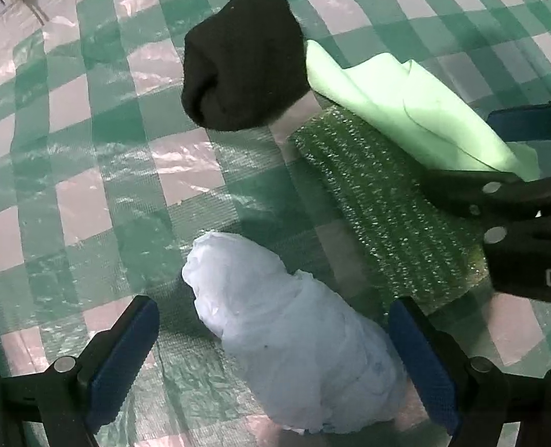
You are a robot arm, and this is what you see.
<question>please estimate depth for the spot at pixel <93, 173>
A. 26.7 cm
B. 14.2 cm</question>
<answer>B.</answer>
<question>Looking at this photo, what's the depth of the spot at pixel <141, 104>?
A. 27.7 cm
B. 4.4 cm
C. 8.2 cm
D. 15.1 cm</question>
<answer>D.</answer>
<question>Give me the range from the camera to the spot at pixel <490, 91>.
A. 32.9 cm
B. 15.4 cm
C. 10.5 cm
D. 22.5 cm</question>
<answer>B.</answer>
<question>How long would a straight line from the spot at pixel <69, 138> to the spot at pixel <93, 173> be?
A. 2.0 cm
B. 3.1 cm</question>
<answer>B.</answer>
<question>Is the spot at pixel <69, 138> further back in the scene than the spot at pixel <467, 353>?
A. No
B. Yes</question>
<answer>B.</answer>
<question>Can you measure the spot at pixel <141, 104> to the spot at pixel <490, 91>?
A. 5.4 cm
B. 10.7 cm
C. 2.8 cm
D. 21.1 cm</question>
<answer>D.</answer>
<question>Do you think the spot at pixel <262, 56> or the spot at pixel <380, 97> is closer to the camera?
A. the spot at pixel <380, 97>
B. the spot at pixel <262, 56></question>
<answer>B.</answer>
